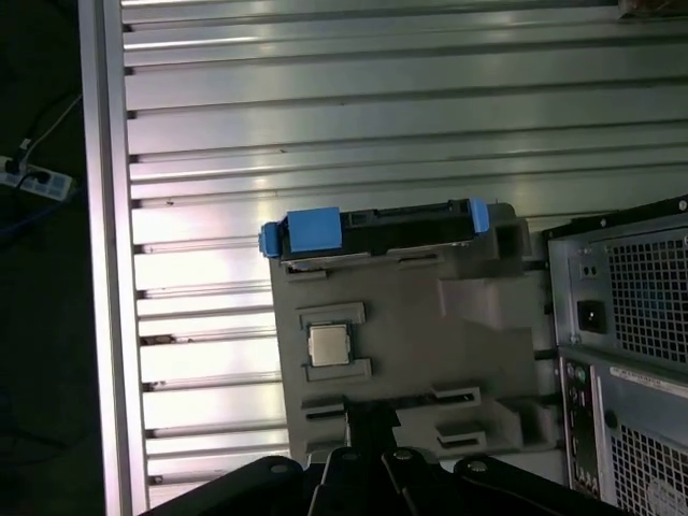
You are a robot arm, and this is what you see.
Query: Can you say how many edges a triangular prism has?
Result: Nine edges
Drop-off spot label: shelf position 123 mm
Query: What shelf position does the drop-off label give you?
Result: The label gives a shelf position of 123 mm.
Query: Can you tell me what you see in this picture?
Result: A grey tray holding a square metallic chip and a black part with blue ends sits on a slatted metal surface, with a metal computer case on the right and my black gripper at the bottom.
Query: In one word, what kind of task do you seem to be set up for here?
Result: Assembly
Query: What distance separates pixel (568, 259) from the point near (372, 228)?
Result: 9.1 inches
